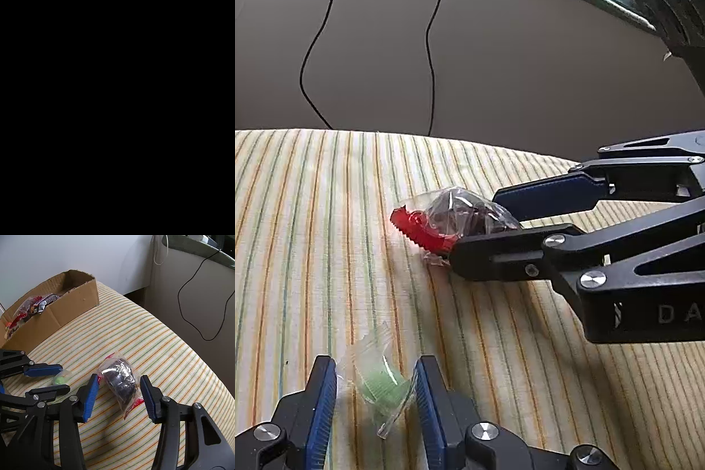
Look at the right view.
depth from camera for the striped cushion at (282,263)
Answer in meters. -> 0.140m
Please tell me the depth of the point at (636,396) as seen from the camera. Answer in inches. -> 6.1in
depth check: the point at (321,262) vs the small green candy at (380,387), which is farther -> the point at (321,262)
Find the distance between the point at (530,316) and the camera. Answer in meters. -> 0.166m
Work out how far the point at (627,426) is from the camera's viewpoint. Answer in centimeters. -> 14.0cm
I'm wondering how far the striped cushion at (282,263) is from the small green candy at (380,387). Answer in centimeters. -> 7.5cm
